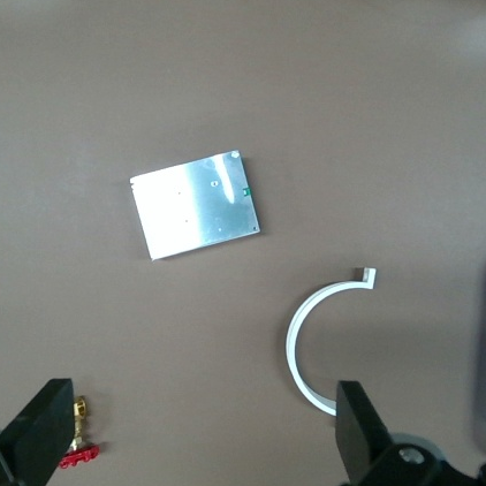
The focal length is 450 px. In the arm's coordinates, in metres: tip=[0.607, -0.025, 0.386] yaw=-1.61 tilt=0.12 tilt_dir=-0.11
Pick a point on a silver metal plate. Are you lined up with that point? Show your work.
Silver metal plate: at (195, 205)
Where the gripper would land: (223, 295)
Error right in the image ≈ -0.030 m
Error up in the image ≈ 0.108 m
Image right, in the arm's axes = (cos(yaw), sin(yaw)) = (cos(-1.61), sin(-1.61)) = (-0.039, -0.999)
Image up, in the arm's axes = (-sin(yaw), cos(yaw)) = (0.999, -0.039)
Move = error right · image right + error up · image up = -0.030 · (-0.039, -0.999) + 0.108 · (0.999, -0.039) = (0.109, 0.026) m
Target = tip + move = (0.607, -0.025) + (0.109, 0.026) = (0.716, 0.001) m
Distance to move = √(0.109² + 0.026²) = 0.112 m
Lined up (within 0.02 m)? 0.112 ≥ 0.02, so no
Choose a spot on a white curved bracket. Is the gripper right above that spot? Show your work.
White curved bracket: at (323, 403)
Where the gripper would land: (223, 295)
Error right in the image ≈ 0.117 m
Error up in the image ≈ -0.131 m
Image right, in the arm's axes = (cos(yaw), sin(yaw)) = (cos(-1.61), sin(-1.61)) = (-0.039, -0.999)
Image up, in the arm's axes = (-sin(yaw), cos(yaw)) = (0.999, -0.039)
Move = error right · image right + error up · image up = 0.117 · (-0.039, -0.999) + (-0.131) · (0.999, -0.039) = (-0.135, -0.112) m
Target = tip + move = (0.607, -0.025) + (-0.135, -0.112) = (0.472, -0.137) m
Distance to move = √((-0.135)² + (-0.112)²) = 0.175 m
Lined up (within 0.02 m)? 0.175 ≥ 0.02, so no
